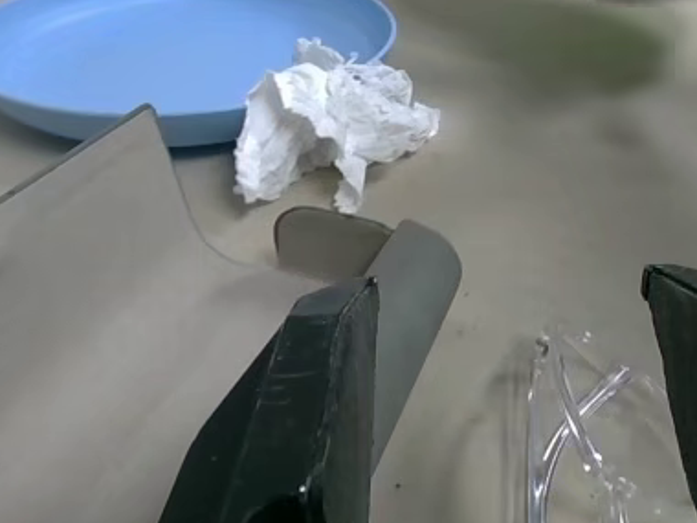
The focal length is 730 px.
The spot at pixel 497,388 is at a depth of 185 mm.
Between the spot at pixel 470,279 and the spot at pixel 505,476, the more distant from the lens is the spot at pixel 470,279.
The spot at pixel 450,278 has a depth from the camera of 188 mm.
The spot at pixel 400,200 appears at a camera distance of 254 mm.
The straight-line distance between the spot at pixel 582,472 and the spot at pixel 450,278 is 57 mm.
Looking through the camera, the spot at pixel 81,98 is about 305 mm away.
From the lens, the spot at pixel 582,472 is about 165 mm away.
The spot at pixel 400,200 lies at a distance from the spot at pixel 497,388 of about 89 mm.
